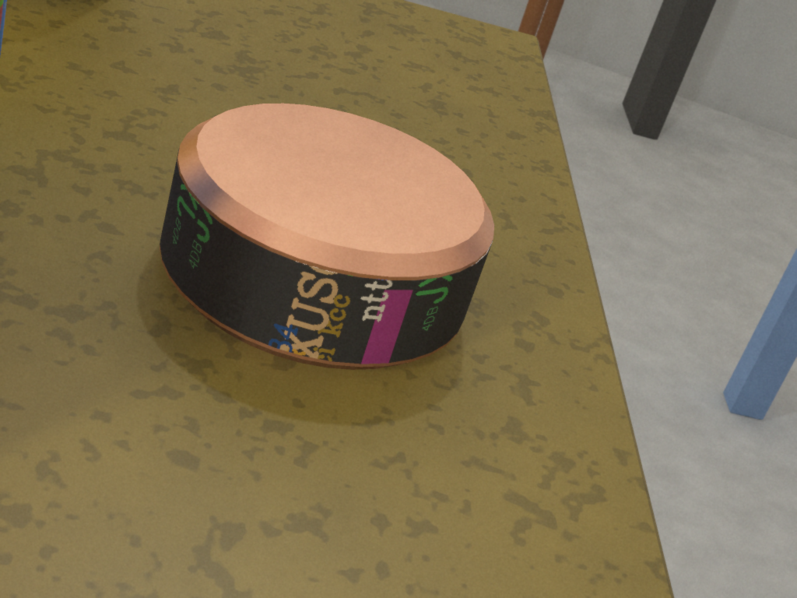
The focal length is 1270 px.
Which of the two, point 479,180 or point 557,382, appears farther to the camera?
point 479,180

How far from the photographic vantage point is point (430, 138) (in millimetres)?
451

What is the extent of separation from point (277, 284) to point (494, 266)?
0.337ft

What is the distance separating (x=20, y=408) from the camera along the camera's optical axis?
0.273m

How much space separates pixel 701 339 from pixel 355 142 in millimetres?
1771

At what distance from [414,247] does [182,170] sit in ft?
0.200

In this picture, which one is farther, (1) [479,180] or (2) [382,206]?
(1) [479,180]

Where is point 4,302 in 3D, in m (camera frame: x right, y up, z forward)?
(-0.094, -0.001, 0.302)

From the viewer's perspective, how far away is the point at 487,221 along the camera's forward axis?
1.090ft

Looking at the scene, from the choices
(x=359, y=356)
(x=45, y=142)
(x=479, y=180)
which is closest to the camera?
(x=359, y=356)

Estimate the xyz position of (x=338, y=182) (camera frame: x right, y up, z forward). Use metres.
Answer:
(-0.015, 0.030, 0.324)

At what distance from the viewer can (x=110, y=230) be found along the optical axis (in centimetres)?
34.2

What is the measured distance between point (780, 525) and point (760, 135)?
1.475 metres

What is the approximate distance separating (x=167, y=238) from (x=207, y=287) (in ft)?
0.072

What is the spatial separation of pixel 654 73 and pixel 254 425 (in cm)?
249.6

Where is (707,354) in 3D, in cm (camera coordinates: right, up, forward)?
(49.0, -8.8, 200.5)

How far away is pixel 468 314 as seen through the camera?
357 millimetres

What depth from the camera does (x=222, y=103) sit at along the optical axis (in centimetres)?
42.8

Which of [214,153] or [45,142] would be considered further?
[45,142]

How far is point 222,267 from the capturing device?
0.305 metres

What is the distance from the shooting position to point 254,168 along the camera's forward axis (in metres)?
0.318

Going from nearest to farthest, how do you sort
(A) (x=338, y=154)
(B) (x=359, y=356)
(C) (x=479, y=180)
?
(B) (x=359, y=356)
(A) (x=338, y=154)
(C) (x=479, y=180)

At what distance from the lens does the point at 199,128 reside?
1.082ft
